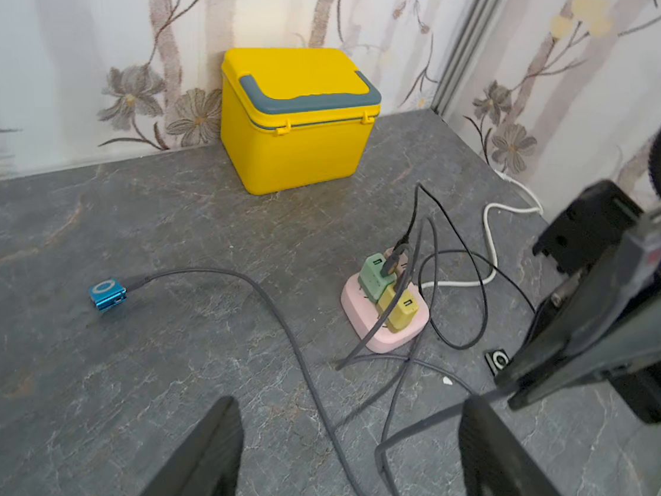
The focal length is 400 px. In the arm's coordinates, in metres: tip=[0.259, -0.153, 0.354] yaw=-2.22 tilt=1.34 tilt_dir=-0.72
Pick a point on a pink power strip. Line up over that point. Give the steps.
Pink power strip: at (362, 313)
Spot straight below the gripper: below the image
Error right in the image ≈ 0.113 m
Error up in the image ≈ 0.244 m
Image right, in the arm's axes = (cos(yaw), sin(yaw)) = (cos(-2.22), sin(-2.22)) = (-0.605, -0.797)
Image up, in the arm's axes = (-sin(yaw), cos(yaw)) = (0.797, -0.605)
Move = error right × image right + error up × image up = 0.113 × (-0.605, -0.797) + 0.244 × (0.797, -0.605) = (0.126, -0.238) m
Goal = tip + move = (0.259, -0.153) + (0.126, -0.238) = (0.385, -0.391) m
Length of the move = √(0.126² + (-0.238)²) = 0.269 m
Already lined up (within 0.02 m)? 0.269 ≥ 0.02, so no
